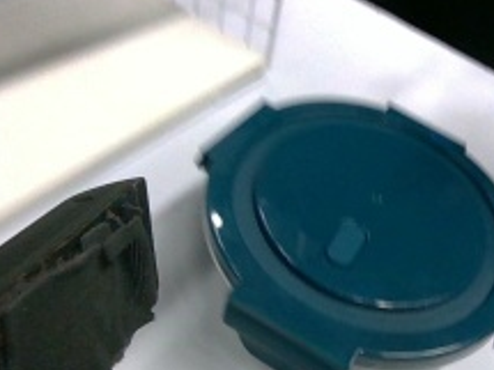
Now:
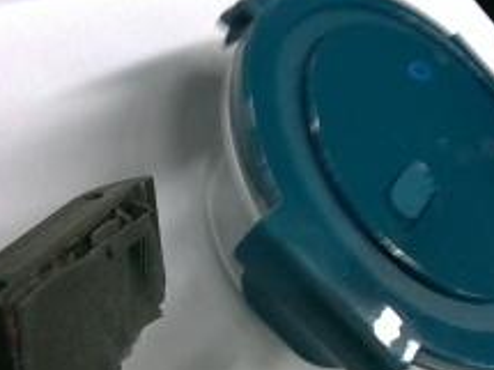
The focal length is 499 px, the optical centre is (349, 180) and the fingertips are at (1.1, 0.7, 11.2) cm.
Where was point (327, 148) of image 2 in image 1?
[275, 232]
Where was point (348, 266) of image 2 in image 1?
[299, 309]
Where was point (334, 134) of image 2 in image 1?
[280, 220]
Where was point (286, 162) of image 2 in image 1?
[244, 253]
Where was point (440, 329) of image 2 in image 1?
[387, 340]
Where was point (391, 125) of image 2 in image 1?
[329, 198]
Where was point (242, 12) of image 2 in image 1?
[209, 157]
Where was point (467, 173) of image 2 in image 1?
[402, 213]
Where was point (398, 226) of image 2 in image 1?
[338, 272]
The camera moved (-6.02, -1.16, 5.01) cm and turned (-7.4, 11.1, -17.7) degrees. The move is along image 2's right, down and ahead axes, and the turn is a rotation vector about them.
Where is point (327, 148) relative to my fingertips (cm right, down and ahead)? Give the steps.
In image 1: (275, 232)
Lens distortion: small
Corrected for the turn = (275, 232) rotated by (7.4, -11.1, 17.7) degrees = (171, 128)
Parallax in x = 171 - 327 = -156 px
Pixels from centre = 171 - 349 = -178 px
Depth = (focal length * move right - pixels from centre * move ahead) / parallax = (499 * (-6.02) - (-178) * 5.01) / (-156) = (-3003.98 - (-891.78)) / (-156) = -2112.2 / (-156) = 13.5 cm
Right of the camera = (x - centre x) * depth / focal length = (327 - 349) * 13.5 / 499 = -0.6 cm
Down from the camera = (y - centre y) * depth / focal length = (148 - 180) * 13.5 / 499 = -0.9 cm
From the fingertips = (right, down, depth) - fingertips = (-0.6, -0.9, 13.5) - (1.1, 0.7, 11.2) = (-1.7, -1.6, 2.3) cm
Would closing now pinch that exact spot? no
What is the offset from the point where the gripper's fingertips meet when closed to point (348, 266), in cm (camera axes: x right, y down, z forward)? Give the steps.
In image 1: (299, 309)
Lens distortion: small
Corrected for the turn = (299, 309) rotated by (7.4, -11.1, 17.7) degrees = (173, 211)
Parallax in x = 173 - 348 = -175 px
Pixels from centre = 173 - 349 = -176 px
Depth = (focal length * move right - pixels from centre * move ahead) / parallax = (499 * (-6.02) - (-176) * 5.01) / (-175) = (-3003.98 - (-881.76)) / (-175) = -2122.22 / (-175) = 12.1 cm
Right of the camera = (x - centre x) * depth / focal length = (348 - 349) * 12.1 / 499 = 0.0 cm
Down from the camera = (y - centre y) * depth / focal length = (266 - 180) * 12.1 / 499 = 2.1 cm
From the fingertips = (right, down, depth) - fingertips = (0.0, 2.1, 12.1) - (1.1, 0.7, 11.2) = (-1.1, 1.4, 0.9) cm
Would closing now pinch that exact spot? maybe
